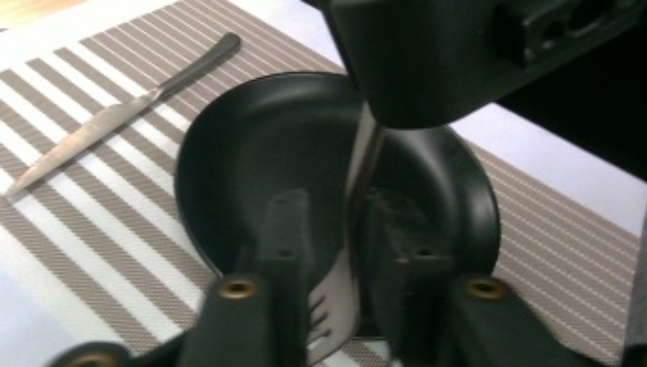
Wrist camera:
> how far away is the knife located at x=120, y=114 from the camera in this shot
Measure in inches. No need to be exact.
11 inches
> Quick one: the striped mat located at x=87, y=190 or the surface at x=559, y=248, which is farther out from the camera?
the surface at x=559, y=248
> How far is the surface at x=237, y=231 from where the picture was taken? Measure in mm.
241 millimeters
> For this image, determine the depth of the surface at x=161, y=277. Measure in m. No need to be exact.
0.22 meters
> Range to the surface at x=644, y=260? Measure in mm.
1302 millimeters
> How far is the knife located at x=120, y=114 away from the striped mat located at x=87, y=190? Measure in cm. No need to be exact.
7 centimeters
